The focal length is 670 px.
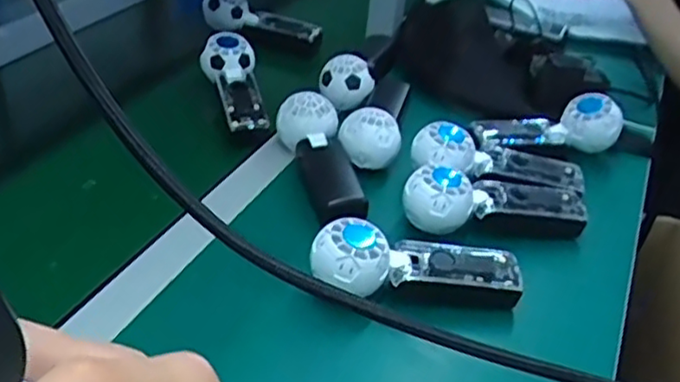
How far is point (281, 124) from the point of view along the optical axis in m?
0.70

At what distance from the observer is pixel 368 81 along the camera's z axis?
77.2cm

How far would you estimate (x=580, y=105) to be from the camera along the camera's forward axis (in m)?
0.75

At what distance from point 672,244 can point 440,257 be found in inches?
22.82

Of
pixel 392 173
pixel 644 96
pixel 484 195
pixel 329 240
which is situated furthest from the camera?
pixel 644 96

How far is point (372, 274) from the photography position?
52.5cm

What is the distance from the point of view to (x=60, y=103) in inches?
53.78

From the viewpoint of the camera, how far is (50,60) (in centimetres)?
129.2

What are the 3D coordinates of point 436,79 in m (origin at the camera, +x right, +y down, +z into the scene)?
(0.154, -0.178, 1.068)

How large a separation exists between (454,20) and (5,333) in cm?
86.4

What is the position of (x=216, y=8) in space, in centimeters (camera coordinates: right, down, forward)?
(-17.1, -25.4, 92.7)

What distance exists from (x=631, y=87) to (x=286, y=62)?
463 mm

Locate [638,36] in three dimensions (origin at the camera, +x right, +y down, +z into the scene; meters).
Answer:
(0.450, -0.233, 1.010)

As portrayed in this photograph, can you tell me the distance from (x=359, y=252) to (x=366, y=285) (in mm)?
28

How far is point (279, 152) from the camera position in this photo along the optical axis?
723mm

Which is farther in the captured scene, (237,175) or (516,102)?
(516,102)

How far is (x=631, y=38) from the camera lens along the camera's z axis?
1.03 meters

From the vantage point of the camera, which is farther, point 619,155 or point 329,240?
point 619,155

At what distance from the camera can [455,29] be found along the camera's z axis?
92.5 cm

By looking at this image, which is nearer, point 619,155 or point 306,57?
point 619,155

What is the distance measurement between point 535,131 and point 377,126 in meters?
0.19

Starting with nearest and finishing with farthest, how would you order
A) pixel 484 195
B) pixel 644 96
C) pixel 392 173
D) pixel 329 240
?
pixel 329 240 → pixel 484 195 → pixel 392 173 → pixel 644 96

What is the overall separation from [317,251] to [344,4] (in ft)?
3.09
